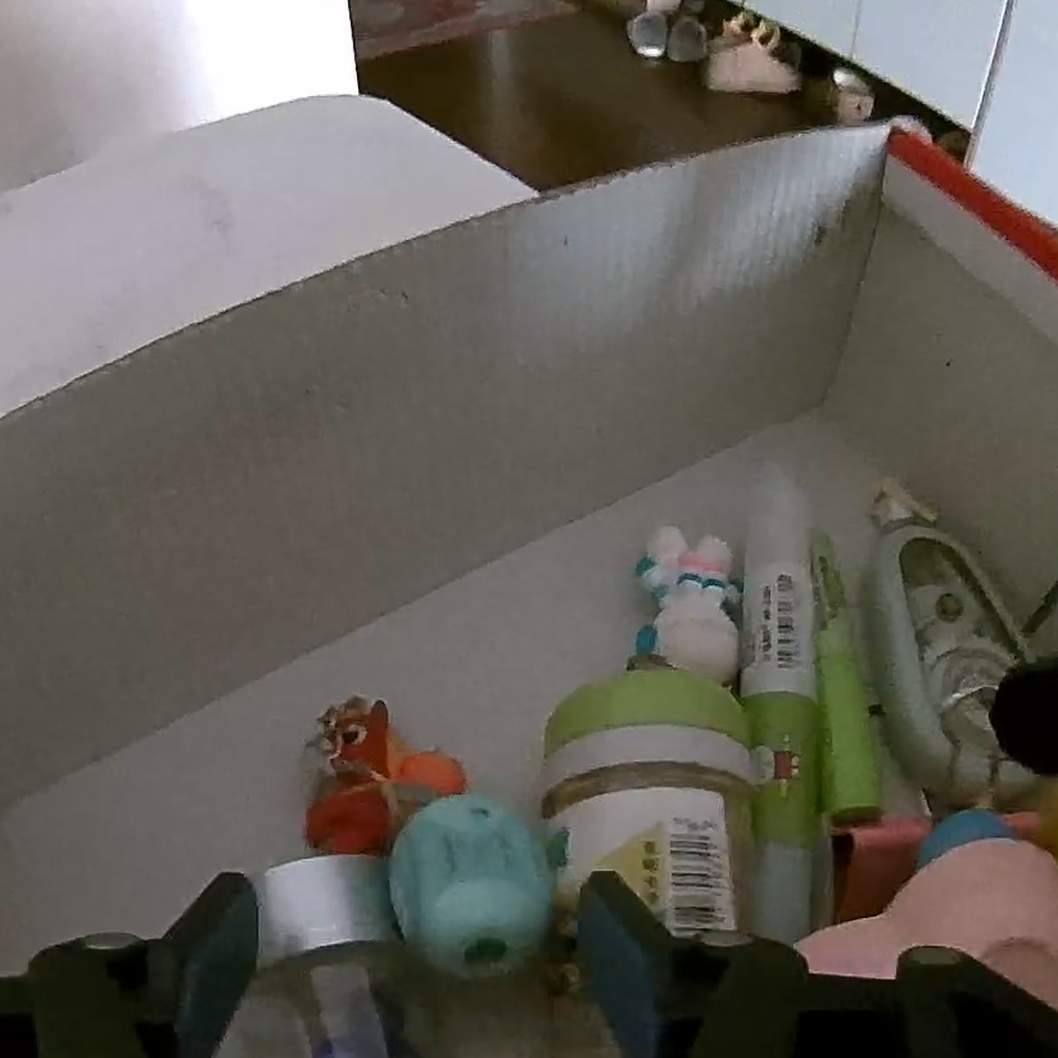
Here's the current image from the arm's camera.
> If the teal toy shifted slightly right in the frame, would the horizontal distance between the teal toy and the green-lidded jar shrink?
Yes.
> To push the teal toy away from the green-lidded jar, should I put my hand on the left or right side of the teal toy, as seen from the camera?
Right.
